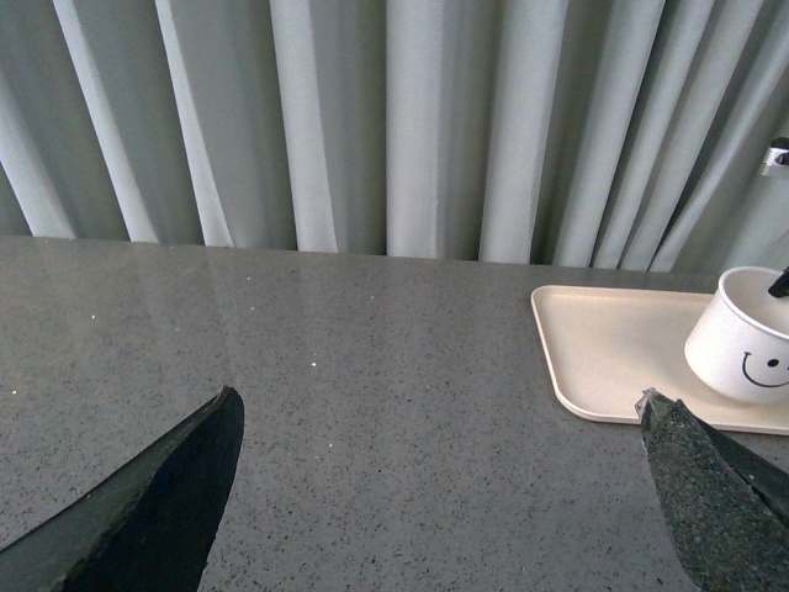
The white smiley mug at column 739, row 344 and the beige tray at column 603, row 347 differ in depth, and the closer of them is the white smiley mug.
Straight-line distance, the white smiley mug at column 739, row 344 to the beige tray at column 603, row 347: 14 cm.
